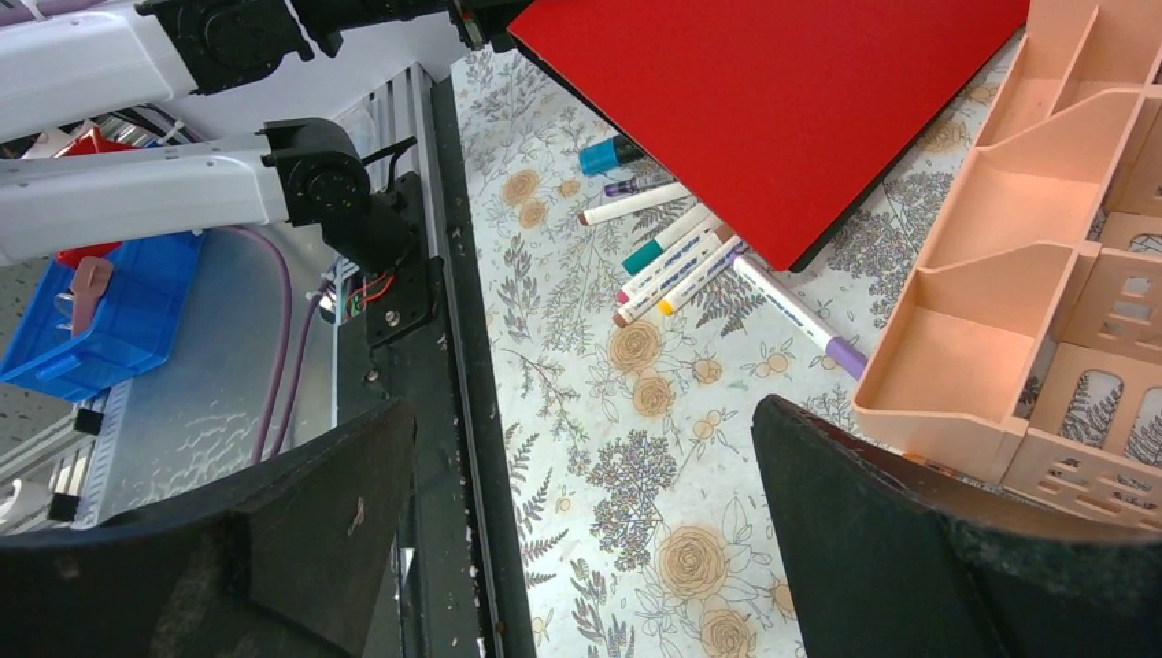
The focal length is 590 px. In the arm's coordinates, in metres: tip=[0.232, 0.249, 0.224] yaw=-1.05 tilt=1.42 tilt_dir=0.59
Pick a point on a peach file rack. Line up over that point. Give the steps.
Peach file rack: pixel (1031, 294)
Where the gripper would land: (768, 551)
Error right in the image ≈ 0.146 m
Error up in the image ≈ 0.094 m
Image right, in the arm's axes = (cos(yaw), sin(yaw)) = (cos(-1.05), sin(-1.05)) = (0.498, -0.867)
Image up, in the arm's axes = (-sin(yaw), cos(yaw)) = (0.867, 0.498)
Move = error right × image right + error up × image up = 0.146 × (0.498, -0.867) + 0.094 × (0.867, 0.498) = (0.154, -0.080) m
Goal = tip + move = (0.232, 0.249) + (0.154, -0.080) = (0.386, 0.169) m
Distance to move = √(0.154² + (-0.080)²) = 0.174 m
Lined up before the move (within 0.02 m)? 0.174 ≥ 0.02, so no
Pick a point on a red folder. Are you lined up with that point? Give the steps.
Red folder: pixel (772, 96)
Where the gripper would land: (768, 551)
Error right in the image ≈ 0.057 m
Error up in the image ≈ 0.246 m
Image right, in the arm's axes = (cos(yaw), sin(yaw)) = (cos(-1.05), sin(-1.05)) = (0.498, -0.867)
Image up, in the arm's axes = (-sin(yaw), cos(yaw)) = (0.867, 0.498)
Move = error right × image right + error up × image up = 0.057 × (0.498, -0.867) + 0.246 × (0.867, 0.498) = (0.242, 0.073) m
Goal = tip + move = (0.232, 0.249) + (0.242, 0.073) = (0.474, 0.322) m
Distance to move = √(0.242² + 0.073²) = 0.253 m
Lined up (within 0.02 m)? 0.253 ≥ 0.02, so no
